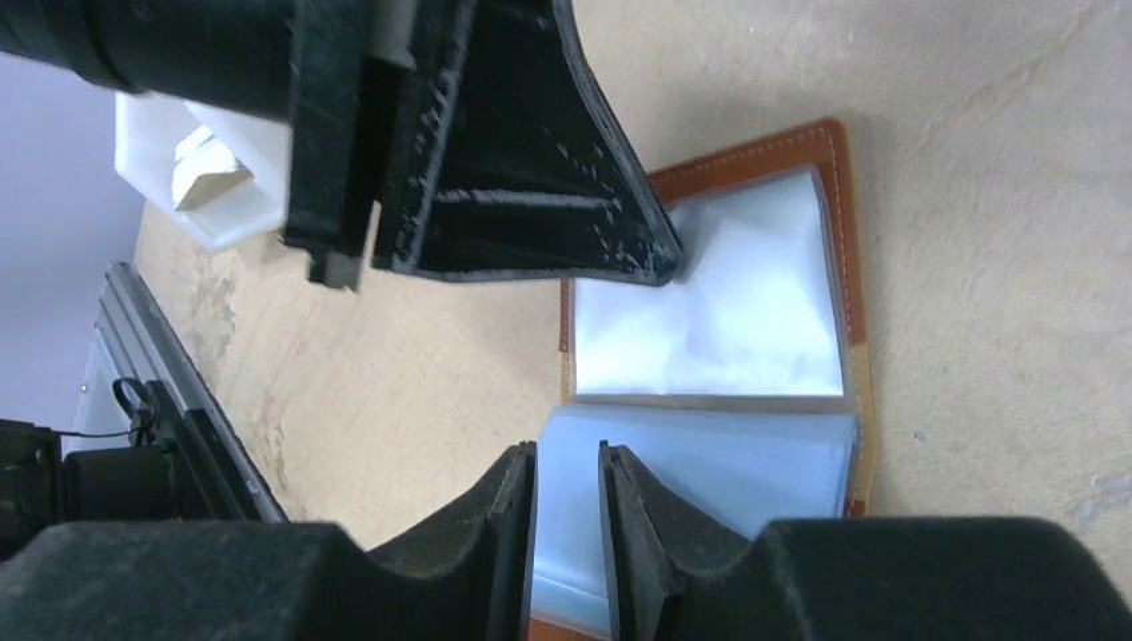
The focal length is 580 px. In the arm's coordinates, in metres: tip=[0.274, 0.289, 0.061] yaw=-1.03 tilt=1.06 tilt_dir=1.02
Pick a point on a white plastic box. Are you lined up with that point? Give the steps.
White plastic box: at (155, 119)
Where the gripper would land if lowered straight down: (659, 420)
Offset right in the image: about -0.290 m
Offset up in the image: about 0.158 m
Image right, in the arm's axes = (cos(yaw), sin(yaw)) = (cos(-1.03), sin(-1.03)) = (0.515, -0.857)
Image up, in the arm's axes = (-sin(yaw), cos(yaw)) = (0.857, 0.515)
Move = offset right * image right + offset up * image up = -0.290 * (0.515, -0.857) + 0.158 * (0.857, 0.515) = (-0.014, 0.330) m
New position = tip + move = (0.274, 0.289) + (-0.014, 0.330) = (0.260, 0.619) m
Distance to move = sqrt((-0.014)^2 + 0.330^2) = 0.330 m
Lined up (within 0.02 m)? 0.330 >= 0.02, so no
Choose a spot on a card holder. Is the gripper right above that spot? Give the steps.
Card holder: at (741, 339)
Where the gripper would land if lowered straight down: (659, 420)
Offset right in the image: about 0.025 m
Offset up in the image: about 0.025 m
Image right, in the arm's axes = (cos(yaw), sin(yaw)) = (cos(-1.03), sin(-1.03)) = (0.515, -0.857)
Image up, in the arm's axes = (-sin(yaw), cos(yaw)) = (0.857, 0.515)
Move = offset right * image right + offset up * image up = 0.025 * (0.515, -0.857) + 0.025 * (0.857, 0.515) = (0.034, -0.009) m
New position = tip + move = (0.274, 0.289) + (0.034, -0.009) = (0.308, 0.280) m
Distance to move = sqrt(0.034^2 + (-0.009)^2) = 0.035 m
Lined up (within 0.02 m)? 0.035 >= 0.02, so no
